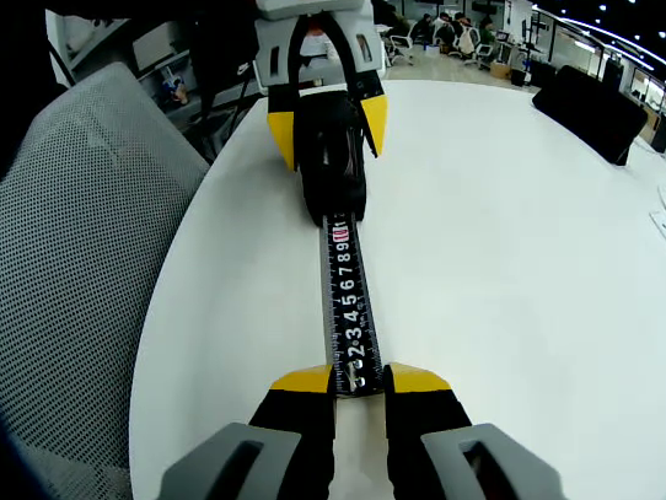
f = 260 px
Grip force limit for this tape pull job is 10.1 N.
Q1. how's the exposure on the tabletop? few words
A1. Very bright, close to washed out

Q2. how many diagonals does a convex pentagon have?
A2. Five diagonals

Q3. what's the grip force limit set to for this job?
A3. The grip force limit is 10.1 N.

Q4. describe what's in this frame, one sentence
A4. Two grippers hold a tape measure stretched out over a white table, with a mesh chair on the left and an office with people in the background.

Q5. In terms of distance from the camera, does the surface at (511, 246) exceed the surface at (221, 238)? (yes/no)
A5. No.

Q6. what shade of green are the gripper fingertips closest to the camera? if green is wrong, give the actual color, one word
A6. Yellow

